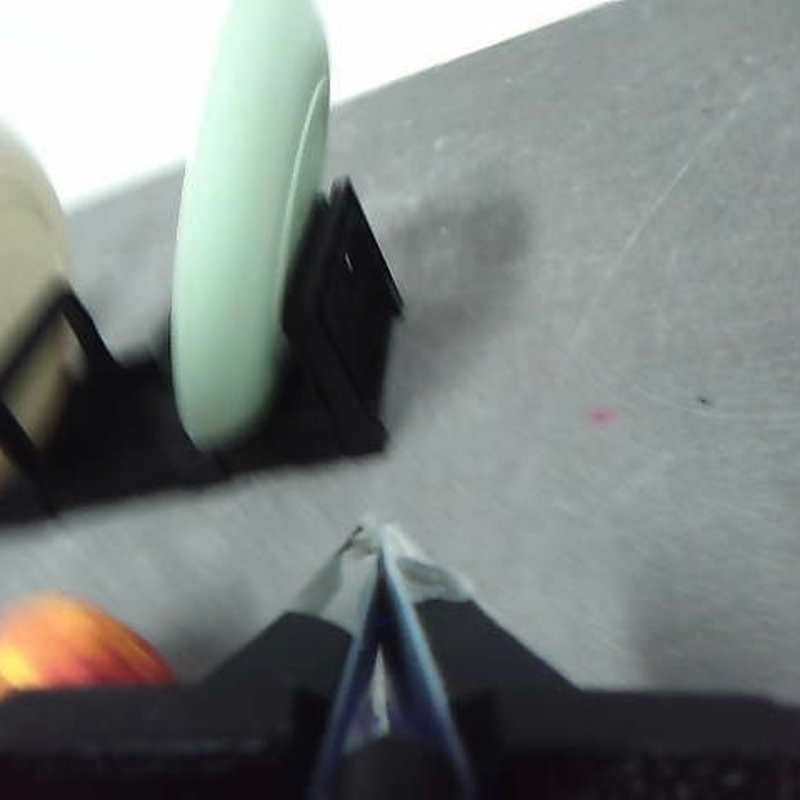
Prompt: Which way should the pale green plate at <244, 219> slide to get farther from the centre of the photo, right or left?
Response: left

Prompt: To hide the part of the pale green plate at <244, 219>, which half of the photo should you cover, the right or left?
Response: left

